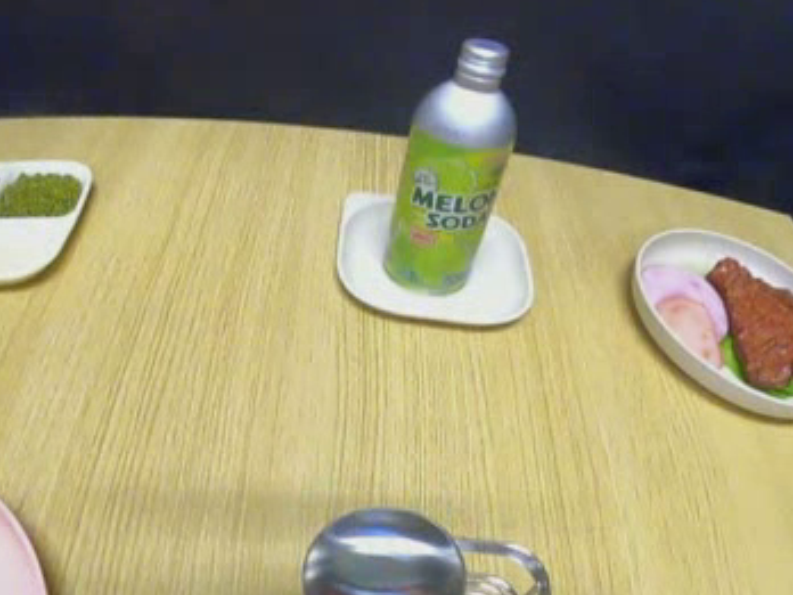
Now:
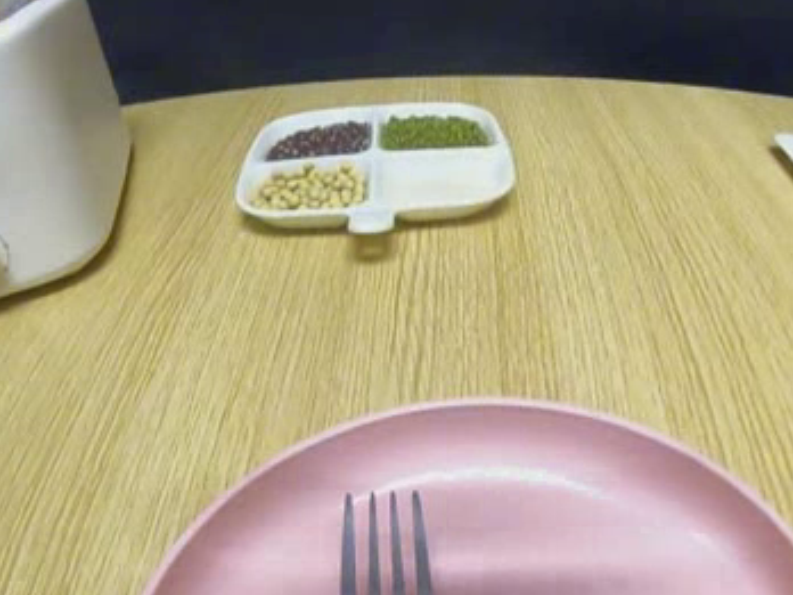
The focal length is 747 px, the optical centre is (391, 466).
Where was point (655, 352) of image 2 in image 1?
[79, 418]
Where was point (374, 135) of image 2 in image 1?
out of view
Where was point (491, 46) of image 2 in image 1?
[179, 81]
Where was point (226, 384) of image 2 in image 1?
out of view
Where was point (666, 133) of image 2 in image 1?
[254, 191]
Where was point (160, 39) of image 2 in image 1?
out of view
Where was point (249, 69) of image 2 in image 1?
out of view
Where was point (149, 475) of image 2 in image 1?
out of view
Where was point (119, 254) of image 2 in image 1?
out of view
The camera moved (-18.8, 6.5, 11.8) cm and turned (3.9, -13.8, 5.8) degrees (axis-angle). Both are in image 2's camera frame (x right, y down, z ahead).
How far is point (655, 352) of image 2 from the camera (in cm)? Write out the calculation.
In image 1: (79, 418)
Lens distortion: too large to triangulate
Depth: about 29.9 cm
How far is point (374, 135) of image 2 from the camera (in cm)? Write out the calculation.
In image 1: out of view, so can't triangulate
Depth: about 42.6 cm
